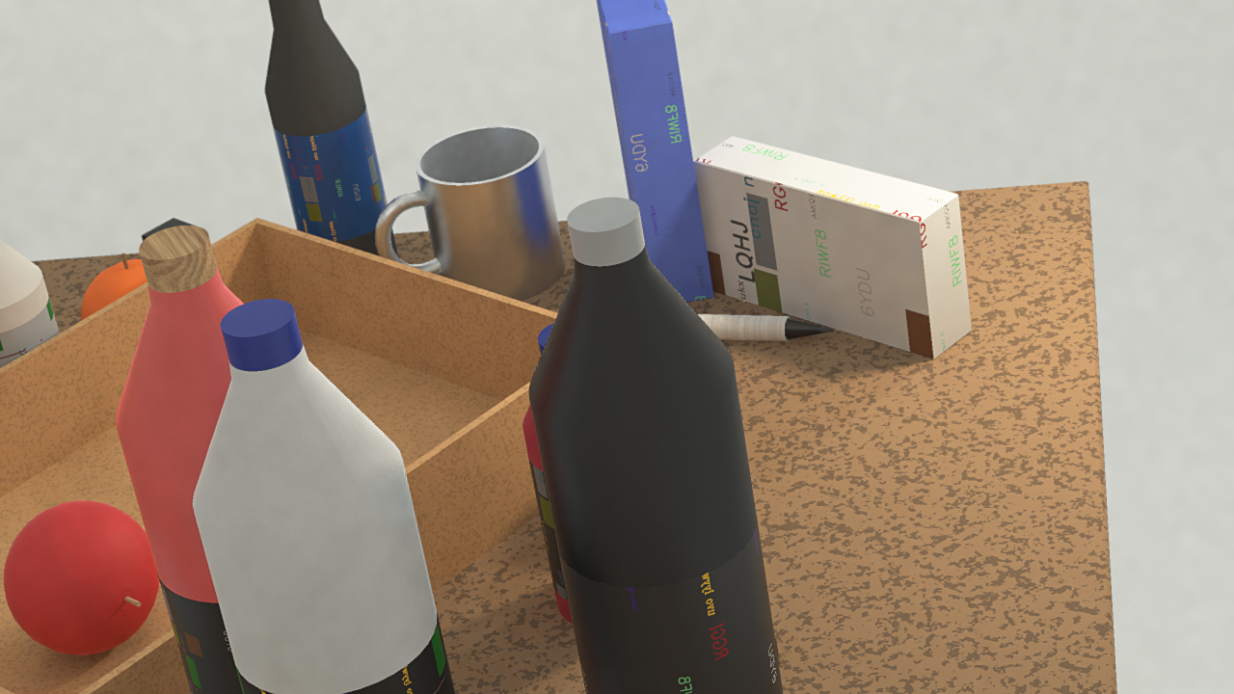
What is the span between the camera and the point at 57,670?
4.764ft

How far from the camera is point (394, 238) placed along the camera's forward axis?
1831mm

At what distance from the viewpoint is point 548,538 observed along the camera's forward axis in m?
1.405

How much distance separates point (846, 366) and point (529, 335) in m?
0.186

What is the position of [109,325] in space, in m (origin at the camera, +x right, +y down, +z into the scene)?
(-0.302, -0.013, 1.643)

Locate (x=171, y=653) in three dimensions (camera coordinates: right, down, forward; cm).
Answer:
(-21.6, 14.8, 133.7)

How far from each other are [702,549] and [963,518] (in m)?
0.321

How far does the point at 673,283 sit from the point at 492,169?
0.159 metres

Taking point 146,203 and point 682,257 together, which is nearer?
point 682,257

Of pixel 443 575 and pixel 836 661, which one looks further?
pixel 443 575

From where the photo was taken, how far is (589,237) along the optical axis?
3.680 feet

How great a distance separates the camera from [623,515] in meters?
1.154

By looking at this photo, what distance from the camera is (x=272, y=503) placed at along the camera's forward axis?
1.100 meters

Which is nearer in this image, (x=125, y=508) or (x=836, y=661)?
(x=836, y=661)

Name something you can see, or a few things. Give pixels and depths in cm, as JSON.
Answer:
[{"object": "box", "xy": [835, 245], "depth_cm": 160.7}]

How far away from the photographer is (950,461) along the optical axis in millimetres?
1502

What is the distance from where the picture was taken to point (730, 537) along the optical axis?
46.31 inches

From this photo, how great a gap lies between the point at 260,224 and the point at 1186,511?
4.007 feet
